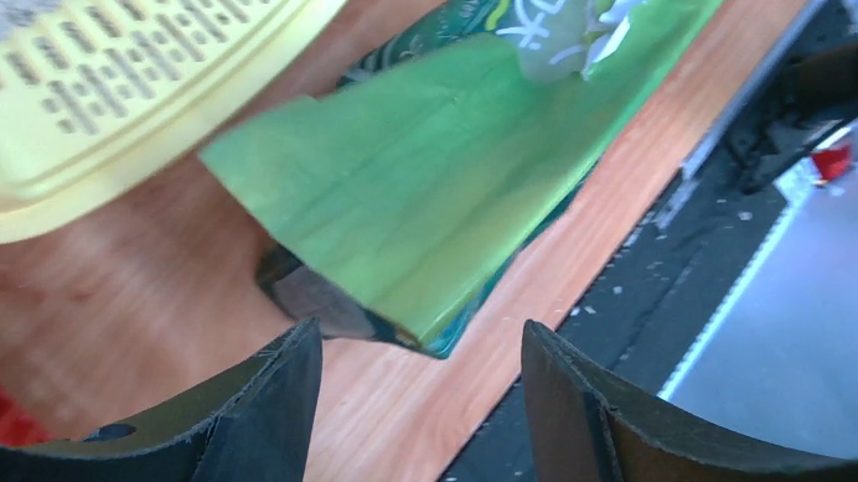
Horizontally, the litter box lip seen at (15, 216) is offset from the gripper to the left.
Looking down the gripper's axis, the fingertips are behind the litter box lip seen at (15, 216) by 0.07 m.
